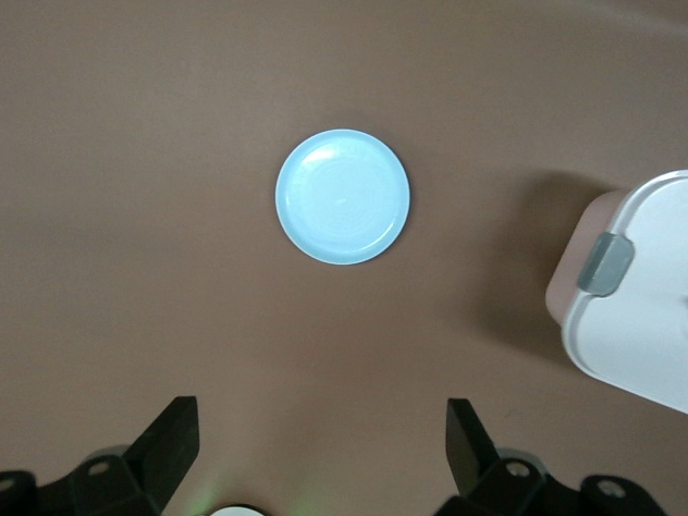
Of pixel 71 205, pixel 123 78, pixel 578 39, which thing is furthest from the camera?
pixel 71 205

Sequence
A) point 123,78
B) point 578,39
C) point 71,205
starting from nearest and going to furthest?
point 578,39 < point 123,78 < point 71,205

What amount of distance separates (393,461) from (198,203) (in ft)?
1.658

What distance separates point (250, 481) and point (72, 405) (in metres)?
0.330

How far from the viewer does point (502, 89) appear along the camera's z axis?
0.557 metres

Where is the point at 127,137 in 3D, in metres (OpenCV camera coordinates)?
(-0.317, -0.177, 0.620)

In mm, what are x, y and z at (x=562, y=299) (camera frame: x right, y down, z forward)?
(276, 53, 527)

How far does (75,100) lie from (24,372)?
0.459m

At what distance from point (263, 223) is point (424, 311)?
26.9 centimetres

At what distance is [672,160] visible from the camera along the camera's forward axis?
550 mm

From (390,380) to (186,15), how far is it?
600 mm

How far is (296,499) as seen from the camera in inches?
27.67

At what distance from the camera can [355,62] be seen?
570 mm

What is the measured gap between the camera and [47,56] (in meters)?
0.611

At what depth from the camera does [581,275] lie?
45.2cm

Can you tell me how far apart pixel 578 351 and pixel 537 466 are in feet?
1.340

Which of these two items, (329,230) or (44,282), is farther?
(44,282)

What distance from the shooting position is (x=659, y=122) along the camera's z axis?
21.41 inches

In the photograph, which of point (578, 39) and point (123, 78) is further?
point (123, 78)

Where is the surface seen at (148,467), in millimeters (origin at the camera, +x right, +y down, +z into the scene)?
(-54, 58, 115)

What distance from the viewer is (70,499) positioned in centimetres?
9.8

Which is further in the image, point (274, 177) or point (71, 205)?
point (71, 205)

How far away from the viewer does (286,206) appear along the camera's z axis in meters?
0.603
